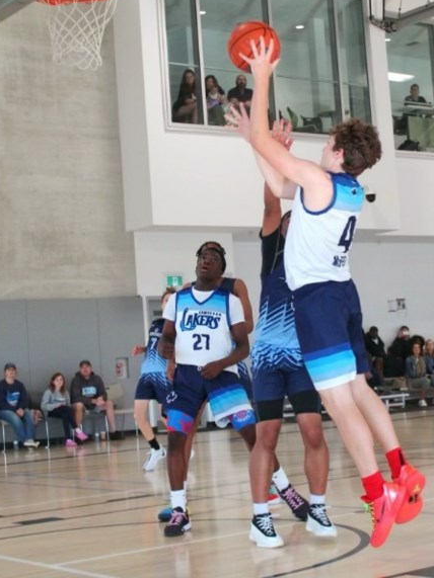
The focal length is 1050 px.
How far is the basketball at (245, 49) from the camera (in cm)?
573.8
